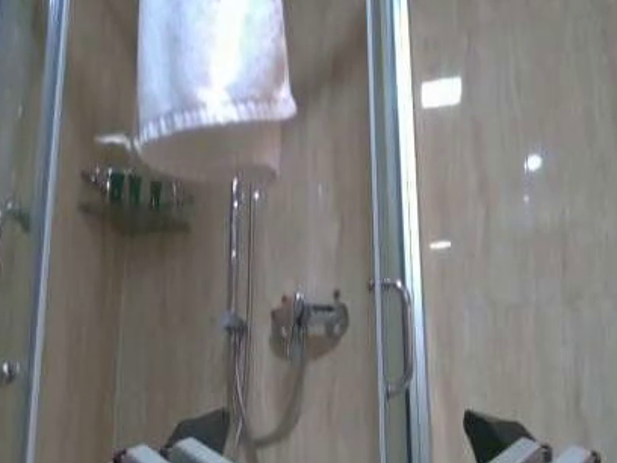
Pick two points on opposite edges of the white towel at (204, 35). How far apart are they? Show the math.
Real span ≈ 15.4 cm
Opposite edges: (139, 35), (283, 35)
Apparent span = 283 − 139 = 144 px
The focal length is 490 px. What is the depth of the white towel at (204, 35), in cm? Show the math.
Depth = focal length × real span ÷ apparent span = 490 × 15.4 ÷ 144 = 52.4 cm
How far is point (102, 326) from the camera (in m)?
1.393
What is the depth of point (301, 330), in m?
1.328
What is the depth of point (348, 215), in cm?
136.3
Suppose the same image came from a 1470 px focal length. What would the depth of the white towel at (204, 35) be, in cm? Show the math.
Depth = focal length × real span ÷ apparent span = 1470 × 15.4 ÷ 144 = 157.2 cm
